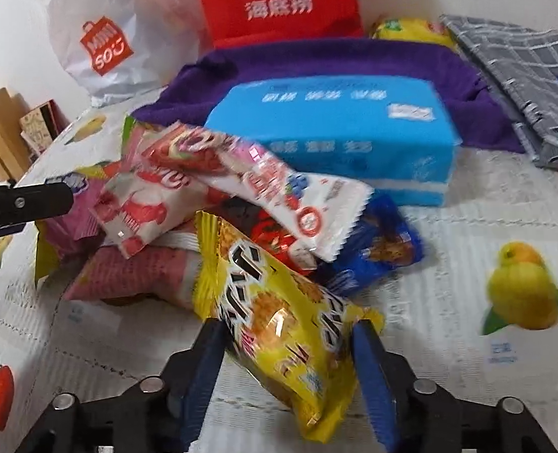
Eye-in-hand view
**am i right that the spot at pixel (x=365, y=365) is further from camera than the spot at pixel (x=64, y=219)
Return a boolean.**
false

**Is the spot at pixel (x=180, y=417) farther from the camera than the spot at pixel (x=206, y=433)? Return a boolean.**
false

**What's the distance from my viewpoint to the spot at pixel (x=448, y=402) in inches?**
I'd say 2.4 in.

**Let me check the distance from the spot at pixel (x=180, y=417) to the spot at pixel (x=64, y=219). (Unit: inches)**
That's roughly 6.3 in.

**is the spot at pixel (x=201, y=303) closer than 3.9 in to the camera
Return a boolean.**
false

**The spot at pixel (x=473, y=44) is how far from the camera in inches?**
Estimated at 10.3 in.

